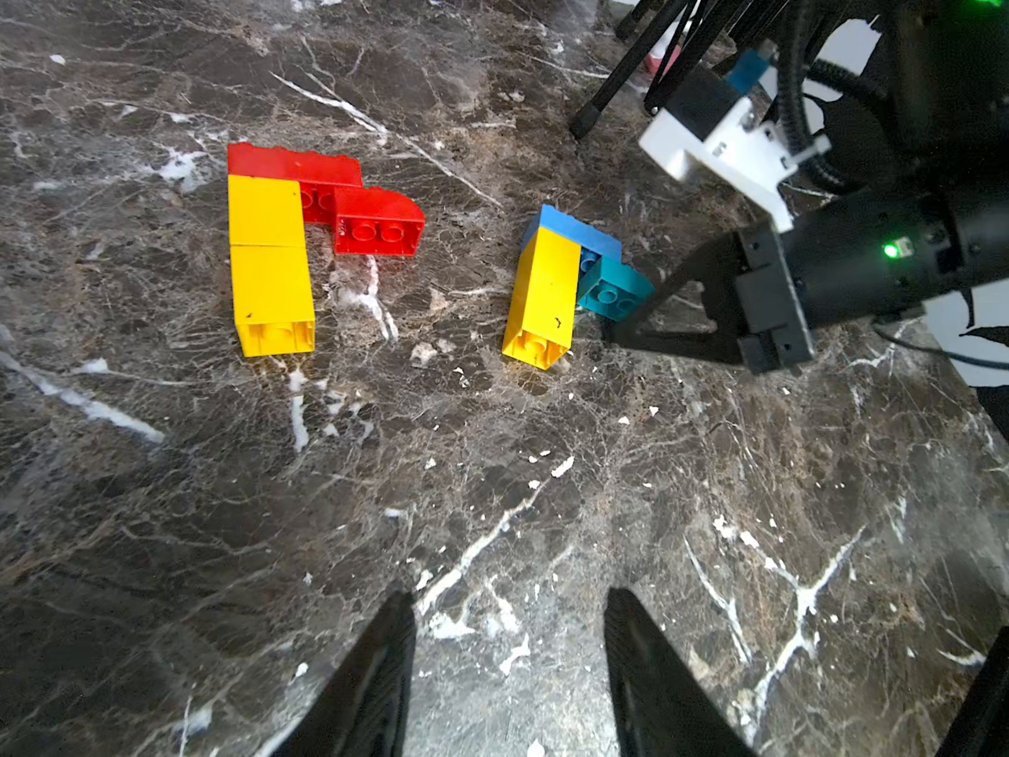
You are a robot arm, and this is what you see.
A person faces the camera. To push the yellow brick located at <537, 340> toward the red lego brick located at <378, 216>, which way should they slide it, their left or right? right
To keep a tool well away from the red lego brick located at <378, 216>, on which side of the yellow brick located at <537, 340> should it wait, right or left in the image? right
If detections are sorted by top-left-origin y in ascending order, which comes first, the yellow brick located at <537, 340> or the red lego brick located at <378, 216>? the red lego brick
